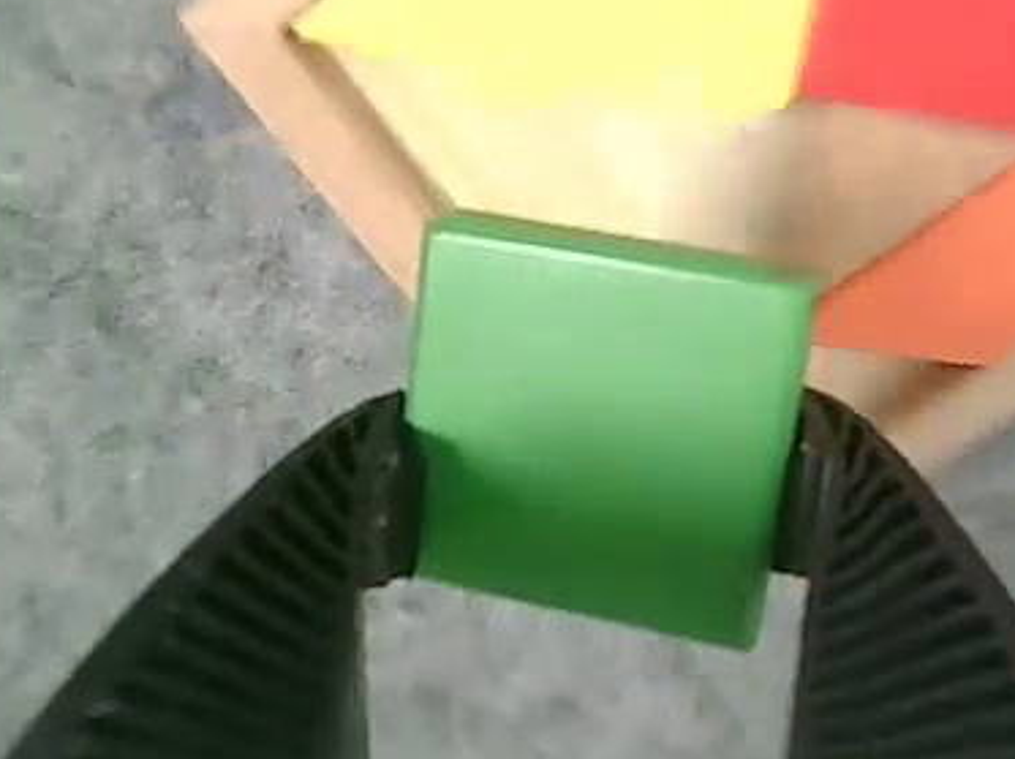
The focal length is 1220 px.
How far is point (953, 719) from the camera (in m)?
0.087
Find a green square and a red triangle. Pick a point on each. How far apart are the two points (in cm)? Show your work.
Green square: at (605, 382), depth: about 11.6 cm
Red triangle: at (980, 6), depth: about 18.2 cm
Difference in the image plane: about 7.2 cm
Depth difference = 18.2 - 11.6 = 6.6 cm
Total distance = sqrt(difference in the image plane^2 + depth difference^2) = sqrt(7.2^2 + 6.6^2) = 9.8 cm
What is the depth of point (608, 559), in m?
0.119
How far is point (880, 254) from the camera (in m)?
0.193
